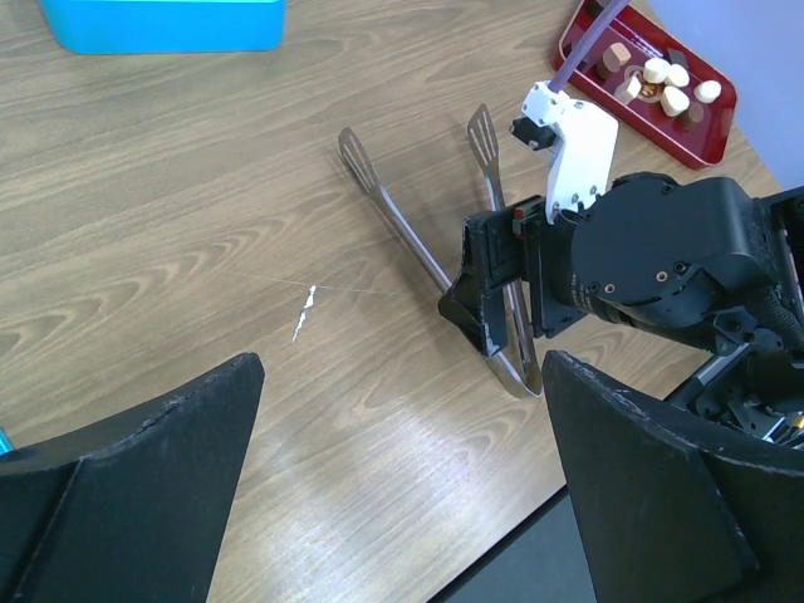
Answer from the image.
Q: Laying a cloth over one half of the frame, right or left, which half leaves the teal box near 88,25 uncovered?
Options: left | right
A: right
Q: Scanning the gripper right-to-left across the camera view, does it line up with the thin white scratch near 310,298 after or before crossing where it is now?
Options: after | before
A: after
